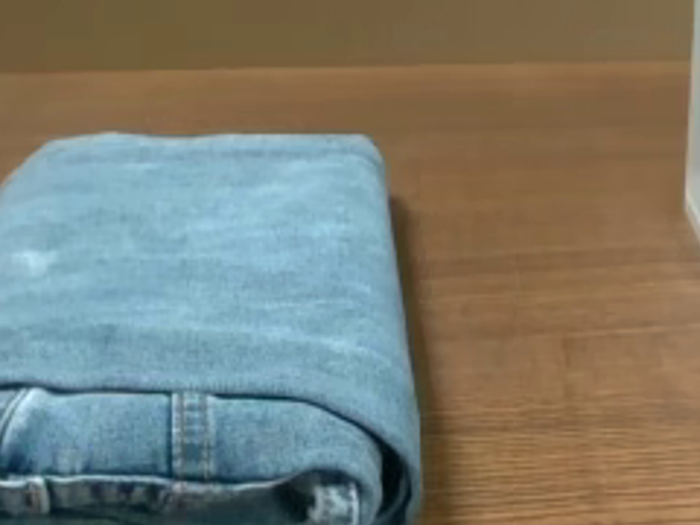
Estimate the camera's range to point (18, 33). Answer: 61.3 centimetres.
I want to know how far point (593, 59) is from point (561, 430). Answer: 34.0 centimetres.
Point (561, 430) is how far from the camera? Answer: 34.2 centimetres.
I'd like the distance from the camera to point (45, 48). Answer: 61.7 centimetres.
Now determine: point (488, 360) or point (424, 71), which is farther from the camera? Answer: Point (424, 71).
